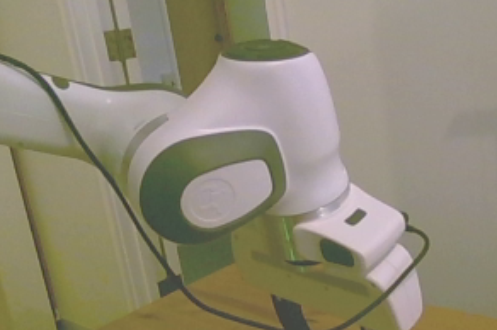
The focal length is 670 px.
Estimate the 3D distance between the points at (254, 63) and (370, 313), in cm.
23.9
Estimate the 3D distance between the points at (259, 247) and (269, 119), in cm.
17.8
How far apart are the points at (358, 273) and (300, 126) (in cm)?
13.1
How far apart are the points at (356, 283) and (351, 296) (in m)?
0.02
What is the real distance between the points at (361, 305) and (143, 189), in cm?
21.8
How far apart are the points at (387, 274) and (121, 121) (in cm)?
24.9
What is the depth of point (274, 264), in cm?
63.7
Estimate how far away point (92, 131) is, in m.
0.55
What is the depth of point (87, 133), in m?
0.55
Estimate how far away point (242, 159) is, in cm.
48.3
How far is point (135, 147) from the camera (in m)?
0.50
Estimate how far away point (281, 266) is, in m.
0.63
